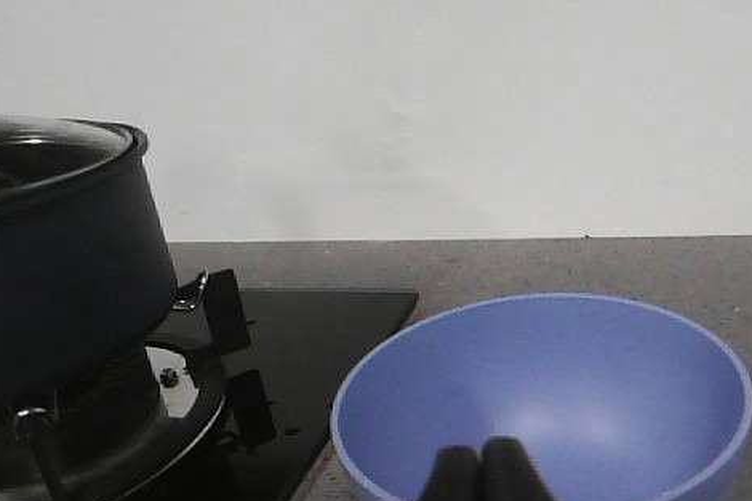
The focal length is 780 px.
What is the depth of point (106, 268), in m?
0.341
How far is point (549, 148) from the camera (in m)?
0.569
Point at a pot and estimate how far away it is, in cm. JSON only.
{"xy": [53, 264], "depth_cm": 32.0}
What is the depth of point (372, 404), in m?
0.315
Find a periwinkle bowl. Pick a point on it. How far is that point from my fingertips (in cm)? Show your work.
Where the fingertips would meet: at (487, 500), depth ~ 11.7 cm
Periwinkle bowl: at (549, 416), depth ~ 34.5 cm
Ahead = object depth - fingertip depth = 34.5 - 11.7 = 22.8 cm
Right of the fingertips ~ 2.9 cm
Down from the fingertips ~ 2.5 cm
Distance = sqrt(ahead**2 + right**2 + down**2) = sqrt(22.8**2 + 2.9**2 + 2.5**2) = 23.1 cm
